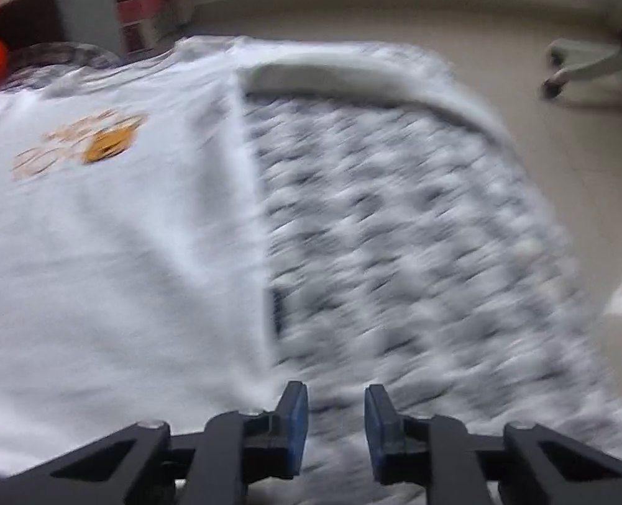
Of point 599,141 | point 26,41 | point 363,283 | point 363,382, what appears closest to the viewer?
point 363,382

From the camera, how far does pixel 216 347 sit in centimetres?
19.0

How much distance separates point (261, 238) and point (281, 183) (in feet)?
0.167

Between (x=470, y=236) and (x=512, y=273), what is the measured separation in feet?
0.102

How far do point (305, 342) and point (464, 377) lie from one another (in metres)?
0.067

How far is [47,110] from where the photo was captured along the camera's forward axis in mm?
417

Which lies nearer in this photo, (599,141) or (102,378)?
(102,378)

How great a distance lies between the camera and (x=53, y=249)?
0.253 metres

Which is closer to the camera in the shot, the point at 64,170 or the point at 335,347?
the point at 335,347

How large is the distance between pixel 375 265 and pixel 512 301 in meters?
0.067

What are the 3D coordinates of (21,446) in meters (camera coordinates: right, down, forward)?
(-0.128, 0.082, 0.160)

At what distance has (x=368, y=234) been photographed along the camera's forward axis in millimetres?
234

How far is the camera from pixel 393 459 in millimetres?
85

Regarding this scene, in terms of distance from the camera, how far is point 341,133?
0.309 metres

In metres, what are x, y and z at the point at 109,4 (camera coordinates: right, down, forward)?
(-0.390, -0.478, 0.732)

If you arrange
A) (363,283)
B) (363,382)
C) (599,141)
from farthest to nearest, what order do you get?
(599,141) → (363,283) → (363,382)

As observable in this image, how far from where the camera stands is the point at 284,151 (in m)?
0.296

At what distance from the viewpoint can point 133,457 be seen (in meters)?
0.073

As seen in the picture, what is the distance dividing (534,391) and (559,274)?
0.079 m

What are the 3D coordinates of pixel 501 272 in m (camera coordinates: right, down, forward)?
(0.091, 0.009, 0.207)

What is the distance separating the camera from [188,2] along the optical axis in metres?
1.863

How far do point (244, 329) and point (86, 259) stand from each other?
113mm

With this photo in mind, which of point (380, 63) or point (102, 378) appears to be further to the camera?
point (380, 63)
